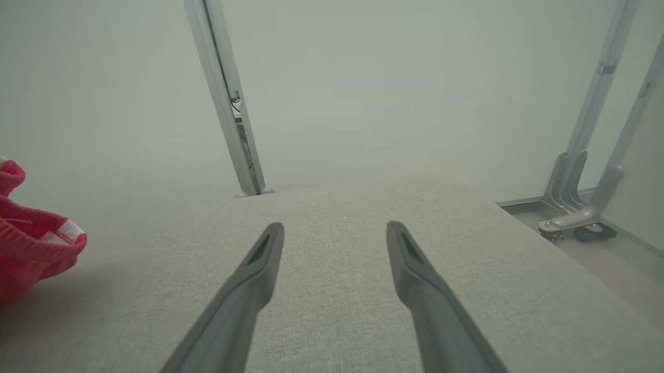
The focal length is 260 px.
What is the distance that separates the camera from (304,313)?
21.5 centimetres

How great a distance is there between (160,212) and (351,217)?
30.6 cm

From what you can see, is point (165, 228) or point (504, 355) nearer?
point (504, 355)

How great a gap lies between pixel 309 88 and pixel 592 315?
2.053ft

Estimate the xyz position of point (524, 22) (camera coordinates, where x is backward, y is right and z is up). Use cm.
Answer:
(-59.5, 47.2, 45.2)

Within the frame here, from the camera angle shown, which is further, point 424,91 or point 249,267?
point 424,91

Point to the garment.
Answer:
(31,243)

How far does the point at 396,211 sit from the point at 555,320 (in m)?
0.19

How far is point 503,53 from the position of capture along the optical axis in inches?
24.75

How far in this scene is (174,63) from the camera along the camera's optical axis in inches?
21.65

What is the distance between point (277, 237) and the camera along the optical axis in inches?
3.84

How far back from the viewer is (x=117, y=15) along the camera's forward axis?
491 millimetres

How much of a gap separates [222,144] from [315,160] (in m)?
0.24

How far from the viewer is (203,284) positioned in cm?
24.8

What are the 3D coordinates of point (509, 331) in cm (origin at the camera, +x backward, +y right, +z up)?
(-19.0, 13.6, -9.5)

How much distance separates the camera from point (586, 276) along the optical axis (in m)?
0.24

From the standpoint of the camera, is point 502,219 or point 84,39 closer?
point 502,219

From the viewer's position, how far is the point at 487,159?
2.569 ft
